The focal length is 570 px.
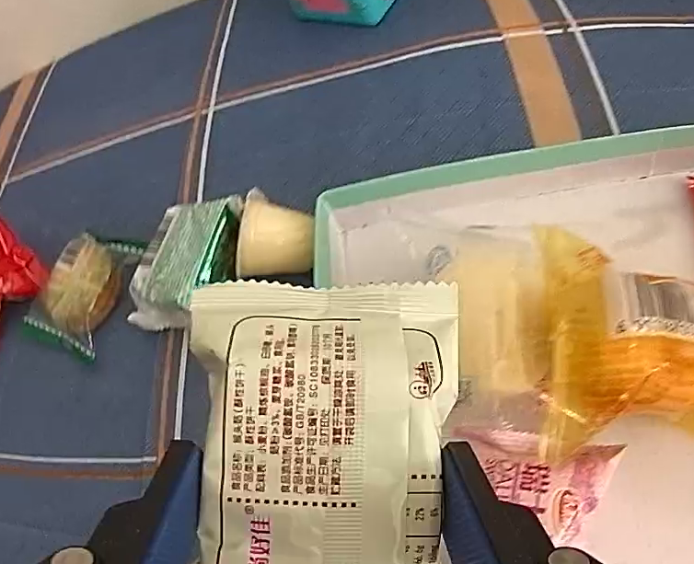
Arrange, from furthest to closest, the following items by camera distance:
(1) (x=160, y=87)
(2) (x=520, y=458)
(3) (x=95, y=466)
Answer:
(1) (x=160, y=87) → (3) (x=95, y=466) → (2) (x=520, y=458)

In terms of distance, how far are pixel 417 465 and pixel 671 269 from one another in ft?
0.596

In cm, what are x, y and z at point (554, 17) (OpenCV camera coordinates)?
(13.1, -16.5, 30.9)

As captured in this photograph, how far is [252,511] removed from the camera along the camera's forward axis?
10.6 centimetres

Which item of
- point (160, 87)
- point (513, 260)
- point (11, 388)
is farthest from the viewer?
point (160, 87)

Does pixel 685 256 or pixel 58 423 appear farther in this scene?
pixel 58 423

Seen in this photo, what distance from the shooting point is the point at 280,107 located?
336 millimetres

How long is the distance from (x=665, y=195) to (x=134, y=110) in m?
0.351

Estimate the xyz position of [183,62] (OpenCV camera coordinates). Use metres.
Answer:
(-0.122, -0.168, 0.394)

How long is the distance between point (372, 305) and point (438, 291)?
0.058ft

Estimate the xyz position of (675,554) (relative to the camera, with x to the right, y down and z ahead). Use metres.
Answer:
(0.131, 0.104, 0.176)

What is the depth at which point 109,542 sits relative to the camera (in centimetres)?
7.7

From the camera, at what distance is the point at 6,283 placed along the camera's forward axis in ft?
1.009

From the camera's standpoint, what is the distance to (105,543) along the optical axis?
77 mm

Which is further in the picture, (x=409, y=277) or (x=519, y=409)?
(x=409, y=277)

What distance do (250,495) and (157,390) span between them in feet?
0.608

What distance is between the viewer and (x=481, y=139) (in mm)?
285

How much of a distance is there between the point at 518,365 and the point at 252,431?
0.113m

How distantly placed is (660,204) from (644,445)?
0.115 m

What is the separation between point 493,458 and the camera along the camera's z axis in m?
0.187

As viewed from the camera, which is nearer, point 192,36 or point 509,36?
point 509,36

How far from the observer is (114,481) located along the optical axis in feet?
0.845

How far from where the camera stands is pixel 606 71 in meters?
0.282
